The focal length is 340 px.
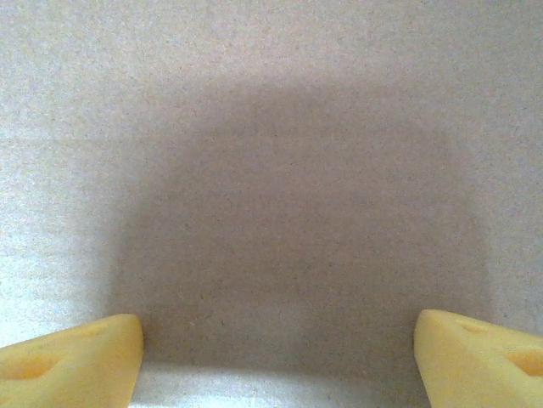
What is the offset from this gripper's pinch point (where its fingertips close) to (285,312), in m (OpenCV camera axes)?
(0.002, -0.004, 0.003)

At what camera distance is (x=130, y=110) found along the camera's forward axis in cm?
10.0

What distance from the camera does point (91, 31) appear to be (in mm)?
102

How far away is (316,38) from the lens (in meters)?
0.097

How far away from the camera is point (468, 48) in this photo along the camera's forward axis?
0.095 metres

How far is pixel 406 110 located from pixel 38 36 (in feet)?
0.373

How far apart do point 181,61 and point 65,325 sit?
8.7 centimetres

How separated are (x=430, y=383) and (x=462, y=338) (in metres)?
0.021

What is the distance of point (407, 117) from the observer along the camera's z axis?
0.095 m

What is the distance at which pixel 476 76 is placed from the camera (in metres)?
0.094

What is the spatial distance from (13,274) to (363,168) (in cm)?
11.0

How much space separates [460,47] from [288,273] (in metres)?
0.081

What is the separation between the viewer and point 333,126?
0.097 m

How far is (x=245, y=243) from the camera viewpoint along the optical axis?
9.7 centimetres

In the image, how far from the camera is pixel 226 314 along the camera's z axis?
0.097 meters

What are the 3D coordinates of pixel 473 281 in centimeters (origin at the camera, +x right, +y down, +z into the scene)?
(5.7, 2.1, 9.3)

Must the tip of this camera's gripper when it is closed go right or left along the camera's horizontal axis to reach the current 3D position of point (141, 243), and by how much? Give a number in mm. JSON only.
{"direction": "left", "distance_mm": 41}

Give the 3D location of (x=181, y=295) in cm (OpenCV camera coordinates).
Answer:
(-2.6, 2.6, 9.8)

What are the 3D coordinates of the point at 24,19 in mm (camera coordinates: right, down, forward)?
(-76, -58, 103)

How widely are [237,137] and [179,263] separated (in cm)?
4.1

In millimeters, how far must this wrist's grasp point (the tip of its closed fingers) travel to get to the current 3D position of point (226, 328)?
16
